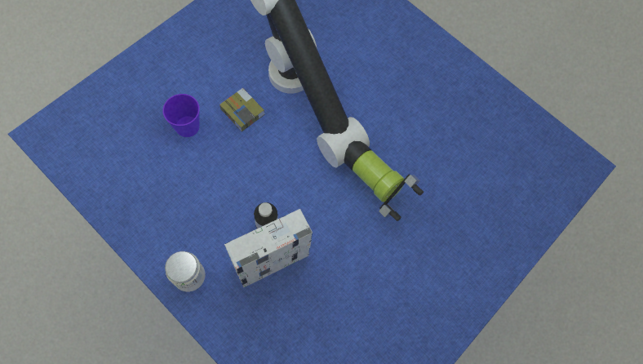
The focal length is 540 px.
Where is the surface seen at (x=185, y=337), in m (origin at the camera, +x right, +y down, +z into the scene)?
(-0.467, 0.534, 1.849)

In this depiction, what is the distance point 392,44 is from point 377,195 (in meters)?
0.51

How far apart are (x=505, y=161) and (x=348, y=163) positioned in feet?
1.44

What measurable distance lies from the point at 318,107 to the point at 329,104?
0.089 ft

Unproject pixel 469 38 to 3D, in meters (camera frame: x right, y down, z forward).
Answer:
(0.658, -0.636, 2.372)

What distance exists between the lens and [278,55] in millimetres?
1312

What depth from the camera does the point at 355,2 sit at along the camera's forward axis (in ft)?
5.18

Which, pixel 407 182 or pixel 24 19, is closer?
pixel 407 182

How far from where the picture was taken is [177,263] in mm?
1166

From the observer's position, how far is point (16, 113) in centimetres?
210.8

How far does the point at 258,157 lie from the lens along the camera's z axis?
1.38 metres

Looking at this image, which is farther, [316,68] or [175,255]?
[316,68]

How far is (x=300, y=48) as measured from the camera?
124.6cm

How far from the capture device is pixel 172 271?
1.16 meters

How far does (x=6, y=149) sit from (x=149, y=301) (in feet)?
2.72

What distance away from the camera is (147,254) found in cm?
127.8

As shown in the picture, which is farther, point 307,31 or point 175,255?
point 307,31

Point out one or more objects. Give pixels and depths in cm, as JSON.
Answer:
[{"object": "box", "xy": [241, 109], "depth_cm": 139.9}, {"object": "jar", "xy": [184, 271], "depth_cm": 116.0}, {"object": "cup", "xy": [183, 114], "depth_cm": 139.9}, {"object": "bottle", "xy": [264, 214], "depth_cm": 121.2}]
